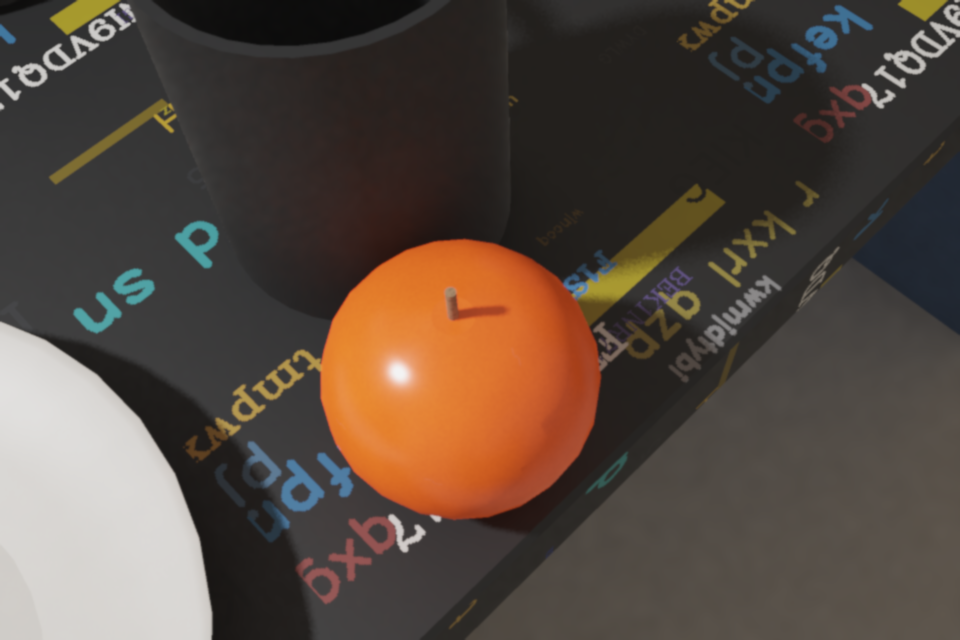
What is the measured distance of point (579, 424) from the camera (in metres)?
0.251

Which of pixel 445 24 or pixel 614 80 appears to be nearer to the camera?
pixel 445 24

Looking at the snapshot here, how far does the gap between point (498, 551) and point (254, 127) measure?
0.118m

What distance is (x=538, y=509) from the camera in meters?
0.283

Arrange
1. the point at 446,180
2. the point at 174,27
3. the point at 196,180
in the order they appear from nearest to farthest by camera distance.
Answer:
the point at 174,27
the point at 446,180
the point at 196,180

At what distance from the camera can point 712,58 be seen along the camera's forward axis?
353mm

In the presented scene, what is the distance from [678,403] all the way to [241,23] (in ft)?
0.514

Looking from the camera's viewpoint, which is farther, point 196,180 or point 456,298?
point 196,180

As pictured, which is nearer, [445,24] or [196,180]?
[445,24]

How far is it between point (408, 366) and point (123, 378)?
10.7 cm

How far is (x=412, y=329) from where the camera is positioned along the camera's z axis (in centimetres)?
24.0

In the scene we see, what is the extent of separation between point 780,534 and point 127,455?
2.773 ft

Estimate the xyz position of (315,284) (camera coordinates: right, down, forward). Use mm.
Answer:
(-43, -9, 295)

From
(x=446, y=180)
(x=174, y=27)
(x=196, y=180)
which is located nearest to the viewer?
(x=174, y=27)

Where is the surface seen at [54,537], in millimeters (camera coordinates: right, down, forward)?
(-105, 54, 275)

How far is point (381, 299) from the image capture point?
0.248 meters

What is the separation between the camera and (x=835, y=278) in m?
1.147

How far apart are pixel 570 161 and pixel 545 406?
11.6 cm

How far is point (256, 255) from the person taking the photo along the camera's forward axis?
296mm

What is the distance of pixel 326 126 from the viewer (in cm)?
23.6

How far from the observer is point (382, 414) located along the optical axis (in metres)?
0.240

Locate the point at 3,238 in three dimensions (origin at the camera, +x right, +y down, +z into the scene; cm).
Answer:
(-14.0, -2.4, 32.9)
